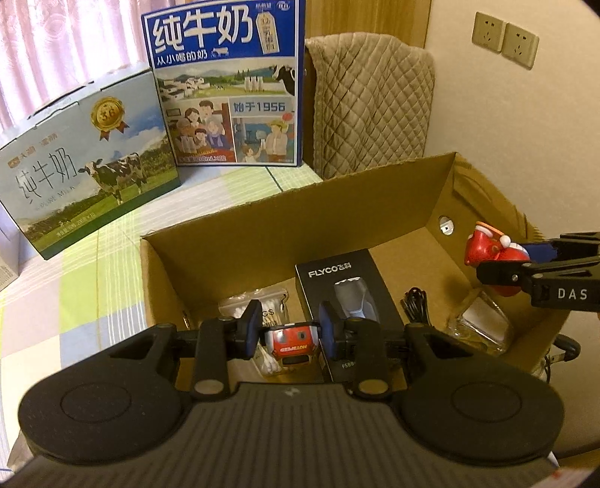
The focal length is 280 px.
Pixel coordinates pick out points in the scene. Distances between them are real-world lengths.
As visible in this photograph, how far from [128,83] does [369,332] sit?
14.42 inches

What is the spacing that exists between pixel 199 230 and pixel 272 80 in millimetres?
254

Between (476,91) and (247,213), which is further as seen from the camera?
(476,91)

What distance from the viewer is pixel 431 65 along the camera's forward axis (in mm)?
564

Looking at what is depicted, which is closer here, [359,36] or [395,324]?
[395,324]

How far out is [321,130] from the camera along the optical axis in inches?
20.98

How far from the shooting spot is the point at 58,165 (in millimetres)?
262

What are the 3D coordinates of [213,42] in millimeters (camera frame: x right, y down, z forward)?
(-105, -263, 295)

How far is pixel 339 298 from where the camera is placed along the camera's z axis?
0.828 feet

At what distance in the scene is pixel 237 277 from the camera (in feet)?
0.89

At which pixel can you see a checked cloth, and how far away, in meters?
(94, 263), 0.325 meters

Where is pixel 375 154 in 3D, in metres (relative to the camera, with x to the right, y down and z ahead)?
(0.207, -0.216, 0.659)

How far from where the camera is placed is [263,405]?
0.06 m

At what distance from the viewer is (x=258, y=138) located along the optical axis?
41.5 centimetres

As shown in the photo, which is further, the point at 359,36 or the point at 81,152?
the point at 359,36

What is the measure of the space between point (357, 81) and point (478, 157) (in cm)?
38.6

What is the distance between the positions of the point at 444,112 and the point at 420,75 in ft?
0.45

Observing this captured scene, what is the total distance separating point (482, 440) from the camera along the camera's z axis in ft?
0.12
